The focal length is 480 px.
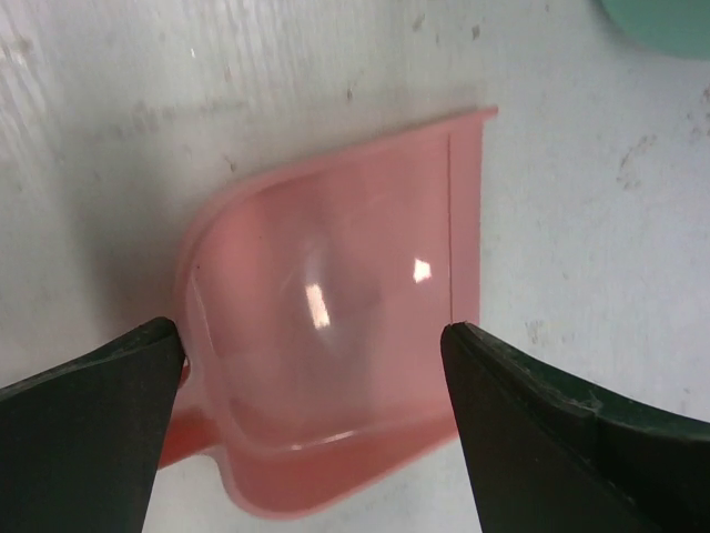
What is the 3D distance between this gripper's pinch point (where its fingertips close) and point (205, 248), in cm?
4.5

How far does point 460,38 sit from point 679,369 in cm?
24.7

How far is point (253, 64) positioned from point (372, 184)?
0.190ft

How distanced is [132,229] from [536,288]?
175 millimetres

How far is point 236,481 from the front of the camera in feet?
0.616

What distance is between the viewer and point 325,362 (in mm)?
195

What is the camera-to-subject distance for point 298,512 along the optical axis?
0.201 m

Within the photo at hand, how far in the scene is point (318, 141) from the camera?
163 millimetres

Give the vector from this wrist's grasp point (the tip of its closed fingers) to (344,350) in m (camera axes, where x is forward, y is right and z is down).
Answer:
(0.048, 0.009, 0.016)

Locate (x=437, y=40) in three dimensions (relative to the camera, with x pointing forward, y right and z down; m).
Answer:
(0.165, 0.028, -0.077)

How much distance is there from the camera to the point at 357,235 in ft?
0.593

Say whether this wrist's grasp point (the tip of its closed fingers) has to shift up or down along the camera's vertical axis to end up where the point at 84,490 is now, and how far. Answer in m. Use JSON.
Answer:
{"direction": "down", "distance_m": 0.022}

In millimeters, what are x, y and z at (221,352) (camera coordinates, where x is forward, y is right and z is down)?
(175, -49, 32)

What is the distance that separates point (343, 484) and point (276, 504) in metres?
0.030

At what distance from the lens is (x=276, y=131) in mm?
157

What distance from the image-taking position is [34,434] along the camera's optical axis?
67 mm

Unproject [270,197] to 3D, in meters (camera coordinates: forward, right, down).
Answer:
(0.163, -0.029, -0.024)

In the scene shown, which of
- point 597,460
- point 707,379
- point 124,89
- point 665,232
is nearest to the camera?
point 597,460

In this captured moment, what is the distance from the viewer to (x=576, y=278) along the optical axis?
0.235 meters

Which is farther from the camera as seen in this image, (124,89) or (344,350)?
(344,350)

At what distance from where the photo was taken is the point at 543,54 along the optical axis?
0.182 meters

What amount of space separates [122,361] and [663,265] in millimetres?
260

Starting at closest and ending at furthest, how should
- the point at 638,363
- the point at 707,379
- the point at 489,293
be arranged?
the point at 489,293, the point at 638,363, the point at 707,379

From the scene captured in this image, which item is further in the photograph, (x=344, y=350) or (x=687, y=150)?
(x=687, y=150)

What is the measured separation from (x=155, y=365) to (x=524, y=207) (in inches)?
6.22

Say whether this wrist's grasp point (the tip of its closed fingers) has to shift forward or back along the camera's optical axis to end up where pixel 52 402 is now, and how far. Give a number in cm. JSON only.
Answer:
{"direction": "back", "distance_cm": 7.3}

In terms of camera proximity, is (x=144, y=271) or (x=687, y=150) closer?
(x=144, y=271)
